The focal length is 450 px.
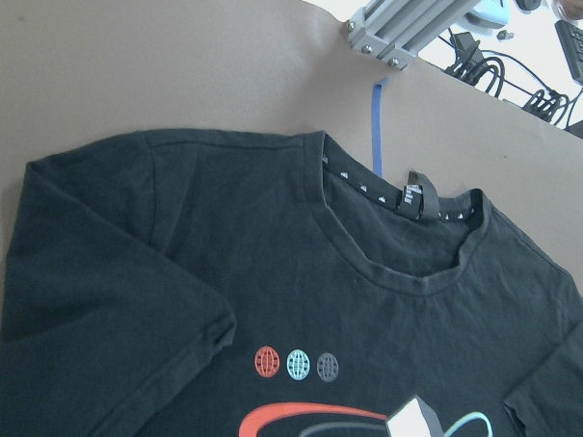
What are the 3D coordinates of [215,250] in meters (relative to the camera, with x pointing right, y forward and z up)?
(-0.049, 0.291, -0.021)

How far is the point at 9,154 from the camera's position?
0.831 ft

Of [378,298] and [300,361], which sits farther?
[378,298]

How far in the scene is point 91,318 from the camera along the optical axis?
227 mm

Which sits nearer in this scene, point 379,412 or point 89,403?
point 89,403

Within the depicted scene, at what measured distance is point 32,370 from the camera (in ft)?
0.686

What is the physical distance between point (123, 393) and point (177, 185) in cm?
12.6

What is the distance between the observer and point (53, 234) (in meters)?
0.244

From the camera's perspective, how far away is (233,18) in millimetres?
362

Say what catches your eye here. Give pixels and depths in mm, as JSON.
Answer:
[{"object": "shirt", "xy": [176, 277], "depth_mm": 257}]

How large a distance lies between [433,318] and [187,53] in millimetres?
283

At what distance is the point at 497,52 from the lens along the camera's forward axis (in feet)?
2.536

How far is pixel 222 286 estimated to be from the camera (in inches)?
11.23

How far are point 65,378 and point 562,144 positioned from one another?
0.602 m

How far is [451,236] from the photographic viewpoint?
16.00 inches

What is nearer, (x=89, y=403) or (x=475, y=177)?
(x=89, y=403)

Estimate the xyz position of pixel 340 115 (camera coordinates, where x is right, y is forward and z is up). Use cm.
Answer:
(4.3, 38.8, 8.9)

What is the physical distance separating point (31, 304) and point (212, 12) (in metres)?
0.251
